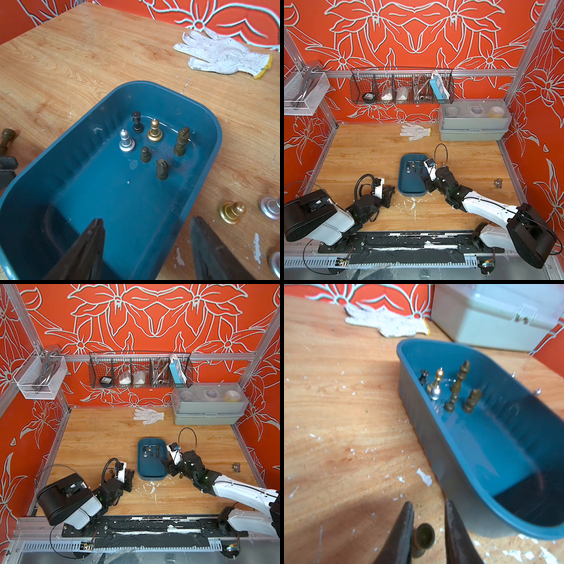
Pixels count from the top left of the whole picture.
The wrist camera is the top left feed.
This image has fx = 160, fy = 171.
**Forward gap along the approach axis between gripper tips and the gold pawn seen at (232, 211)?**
2.6 inches

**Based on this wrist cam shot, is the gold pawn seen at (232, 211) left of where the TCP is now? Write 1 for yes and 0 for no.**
0

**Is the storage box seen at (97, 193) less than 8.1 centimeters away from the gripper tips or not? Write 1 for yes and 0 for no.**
0

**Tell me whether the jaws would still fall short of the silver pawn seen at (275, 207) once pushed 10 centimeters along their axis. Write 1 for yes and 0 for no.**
0

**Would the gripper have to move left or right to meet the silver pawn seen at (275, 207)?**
right

